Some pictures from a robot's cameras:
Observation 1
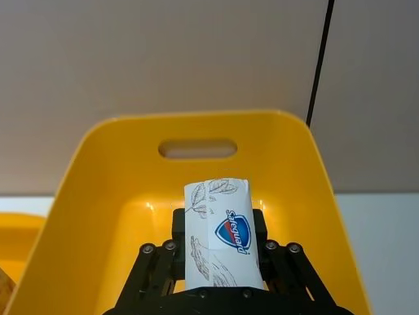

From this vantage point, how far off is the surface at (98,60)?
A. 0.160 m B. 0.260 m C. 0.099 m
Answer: B
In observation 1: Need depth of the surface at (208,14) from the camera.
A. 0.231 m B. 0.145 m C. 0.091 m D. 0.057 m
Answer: A
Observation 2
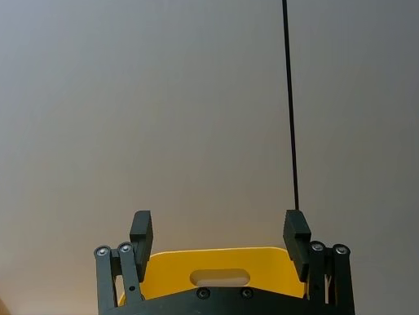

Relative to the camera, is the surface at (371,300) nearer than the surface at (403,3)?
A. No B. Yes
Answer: A
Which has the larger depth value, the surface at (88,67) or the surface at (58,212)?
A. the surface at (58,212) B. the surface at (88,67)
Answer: A
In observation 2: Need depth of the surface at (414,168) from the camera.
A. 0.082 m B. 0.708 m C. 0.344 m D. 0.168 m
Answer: C
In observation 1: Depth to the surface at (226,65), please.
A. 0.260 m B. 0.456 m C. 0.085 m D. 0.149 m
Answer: A
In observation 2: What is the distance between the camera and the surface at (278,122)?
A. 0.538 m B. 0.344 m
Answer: B
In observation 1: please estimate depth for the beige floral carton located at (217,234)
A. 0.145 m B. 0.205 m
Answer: A
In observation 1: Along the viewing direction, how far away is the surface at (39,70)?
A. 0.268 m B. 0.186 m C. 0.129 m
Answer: A
